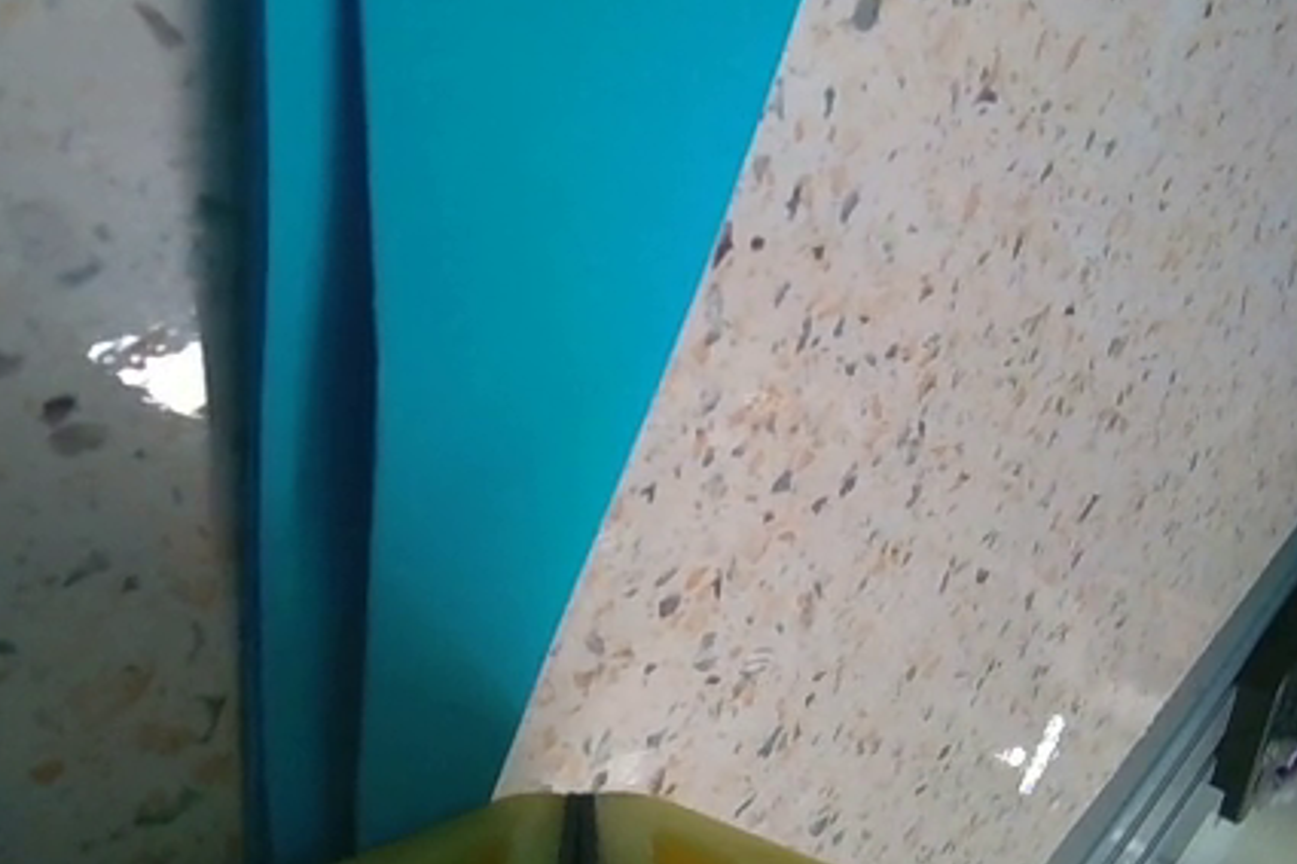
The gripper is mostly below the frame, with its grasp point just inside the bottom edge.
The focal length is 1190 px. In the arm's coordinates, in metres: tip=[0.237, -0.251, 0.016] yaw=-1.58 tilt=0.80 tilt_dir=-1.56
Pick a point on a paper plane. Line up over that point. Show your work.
Paper plane: pixel (563, 87)
Spot straight below the gripper: (513, 804)
Gap right in the image ≈ 0.002 m
Gap up in the image ≈ 0.058 m
Image right, in the arm's axes = (cos(yaw), sin(yaw)) = (cos(-1.58), sin(-1.58)) = (-0.009, -1.000)
Image up, in the arm's axes = (-sin(yaw), cos(yaw)) = (1.000, -0.009)
Move = gap right × image right + gap up × image up = 0.002 × (-0.009, -1.000) + 0.058 × (1.000, -0.009) = (0.058, -0.003) m
New position = tip + move = (0.237, -0.251) + (0.058, -0.003) = (0.295, -0.254) m
Length of the move = √(0.058² + (-0.003)²) = 0.058 m
Already lined up (within 0.02 m)? 0.058 ≥ 0.02, so no
